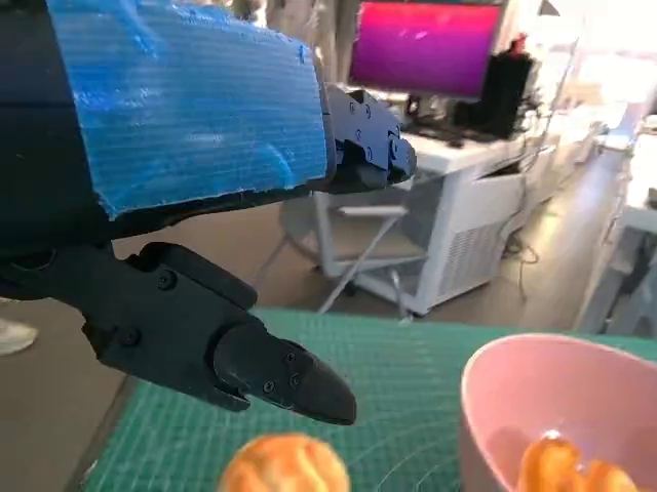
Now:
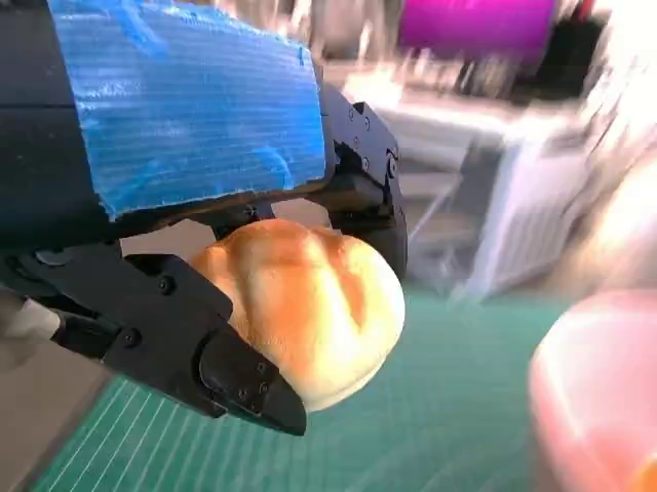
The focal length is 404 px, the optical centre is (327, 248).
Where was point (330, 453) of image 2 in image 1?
hidden
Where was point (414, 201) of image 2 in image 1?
[366, 224]
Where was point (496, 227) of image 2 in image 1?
[439, 248]
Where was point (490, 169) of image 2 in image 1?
[434, 196]
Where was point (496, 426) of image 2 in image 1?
[435, 427]
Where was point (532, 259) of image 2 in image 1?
[471, 277]
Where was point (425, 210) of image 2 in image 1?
[376, 233]
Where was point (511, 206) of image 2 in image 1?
[452, 230]
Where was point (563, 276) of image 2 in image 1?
[498, 292]
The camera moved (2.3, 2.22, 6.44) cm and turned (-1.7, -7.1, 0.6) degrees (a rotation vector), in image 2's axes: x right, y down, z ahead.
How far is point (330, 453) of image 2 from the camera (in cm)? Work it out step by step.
Match in image 1: hidden, so can't triangulate
Depth: about 22.5 cm
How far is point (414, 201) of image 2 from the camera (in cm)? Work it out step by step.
Match in image 1: (366, 224)
Lens distortion: small
Corrected for the turn = (366, 224) rotated by (1.7, 7.1, -0.6) degrees = (417, 211)
Disparity in y = 211 - 201 = 10 px
Pixels from centre = 211 - 248 = -37 px
Depth = (focal length * move down - pixels from centre * move ahead) / disparity = (404 * 2.22 - (-37) * 6.44) / 10 = (896.88 - (-238.28)) / 10 = 1135.16 / 10 = 113.5 cm
